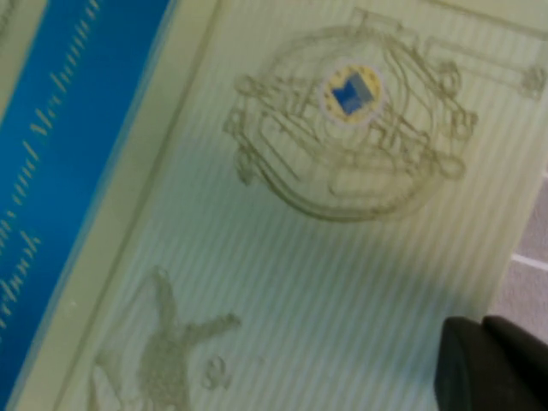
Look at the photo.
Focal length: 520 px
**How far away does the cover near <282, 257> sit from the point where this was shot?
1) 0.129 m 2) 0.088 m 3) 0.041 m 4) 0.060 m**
1)

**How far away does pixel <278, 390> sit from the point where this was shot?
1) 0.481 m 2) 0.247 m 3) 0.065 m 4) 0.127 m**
4)

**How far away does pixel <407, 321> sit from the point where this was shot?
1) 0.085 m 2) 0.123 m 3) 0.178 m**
2)

